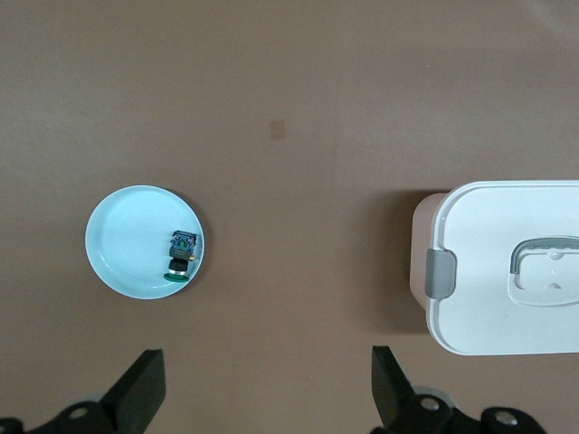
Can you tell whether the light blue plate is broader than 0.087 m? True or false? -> true
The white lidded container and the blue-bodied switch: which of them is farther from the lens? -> blue-bodied switch
